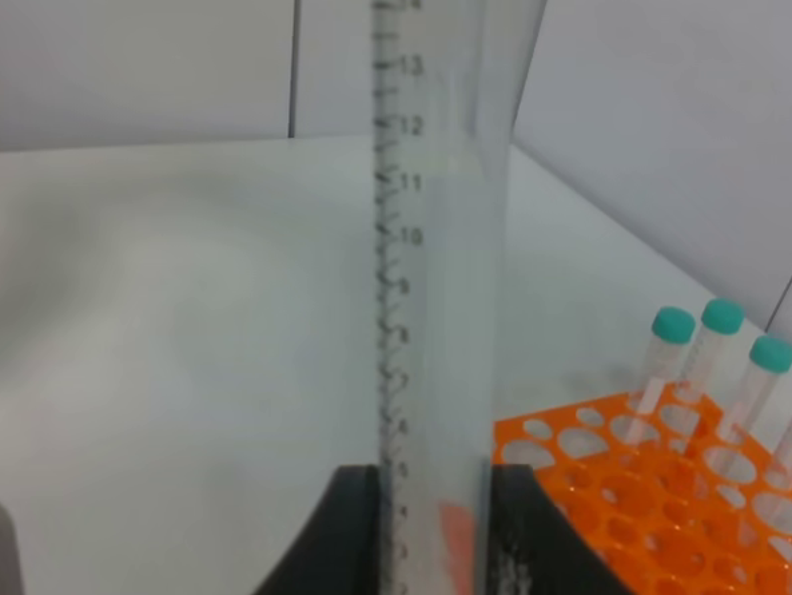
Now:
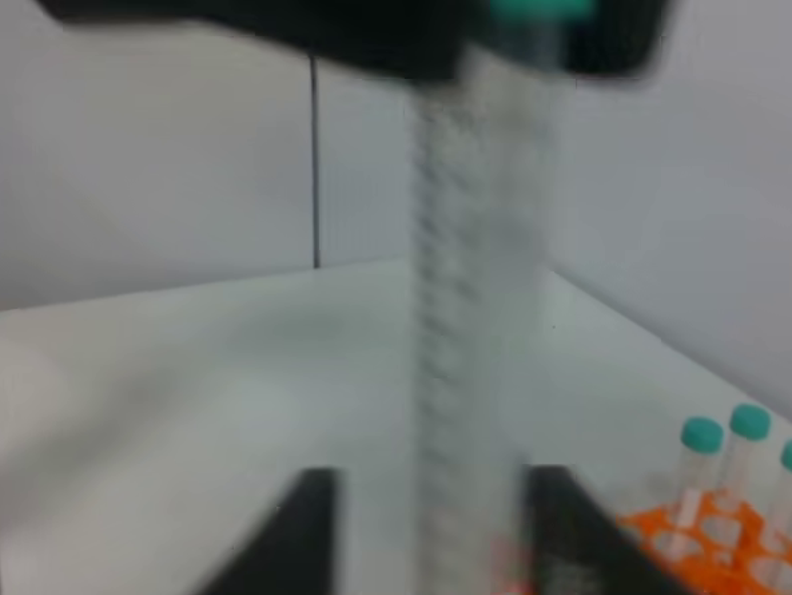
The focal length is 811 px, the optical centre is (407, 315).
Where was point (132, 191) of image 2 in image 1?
[97, 36]
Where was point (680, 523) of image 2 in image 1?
[640, 409]
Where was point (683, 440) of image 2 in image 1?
[653, 329]
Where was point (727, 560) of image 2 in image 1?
[682, 448]
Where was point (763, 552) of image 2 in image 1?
[718, 443]
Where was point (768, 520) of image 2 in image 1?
[727, 413]
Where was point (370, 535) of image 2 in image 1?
[332, 405]
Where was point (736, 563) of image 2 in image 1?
[691, 451]
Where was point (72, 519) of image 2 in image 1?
[26, 369]
